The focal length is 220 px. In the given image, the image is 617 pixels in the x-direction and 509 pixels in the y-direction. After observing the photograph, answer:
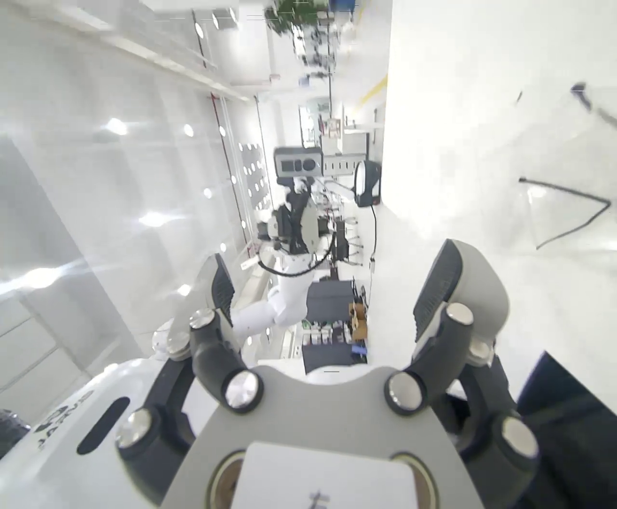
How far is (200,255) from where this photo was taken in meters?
5.728

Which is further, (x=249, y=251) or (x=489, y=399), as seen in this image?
(x=249, y=251)

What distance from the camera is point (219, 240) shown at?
640.1 centimetres

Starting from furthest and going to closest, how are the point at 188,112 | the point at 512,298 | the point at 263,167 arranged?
the point at 263,167
the point at 188,112
the point at 512,298

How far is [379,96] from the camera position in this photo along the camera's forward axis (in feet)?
9.182

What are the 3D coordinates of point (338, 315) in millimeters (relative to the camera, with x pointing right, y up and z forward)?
(251, -1681, 4632)

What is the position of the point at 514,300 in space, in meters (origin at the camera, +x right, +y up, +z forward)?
(0.196, -0.065, 0.225)

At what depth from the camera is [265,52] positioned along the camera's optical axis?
5.907 metres

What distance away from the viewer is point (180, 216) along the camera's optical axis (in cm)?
512.6

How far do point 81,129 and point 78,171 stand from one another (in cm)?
74.2

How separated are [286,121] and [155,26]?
128.61 inches

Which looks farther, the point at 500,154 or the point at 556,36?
the point at 500,154

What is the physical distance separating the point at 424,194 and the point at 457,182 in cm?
10.6

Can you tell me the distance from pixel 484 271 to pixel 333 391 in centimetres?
7.1

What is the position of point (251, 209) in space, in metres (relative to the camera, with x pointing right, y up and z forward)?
(-2.669, 1.002, 7.618)

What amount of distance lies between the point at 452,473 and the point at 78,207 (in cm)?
517.4

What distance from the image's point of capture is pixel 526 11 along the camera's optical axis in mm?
197

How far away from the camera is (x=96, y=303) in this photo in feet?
12.265

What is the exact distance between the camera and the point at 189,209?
542.9 centimetres

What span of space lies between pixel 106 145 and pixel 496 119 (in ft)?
18.779

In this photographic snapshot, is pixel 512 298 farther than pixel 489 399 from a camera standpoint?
Yes

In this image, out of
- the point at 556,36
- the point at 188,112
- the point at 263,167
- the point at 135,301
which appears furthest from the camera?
the point at 263,167

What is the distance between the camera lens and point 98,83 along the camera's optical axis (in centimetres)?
383.6
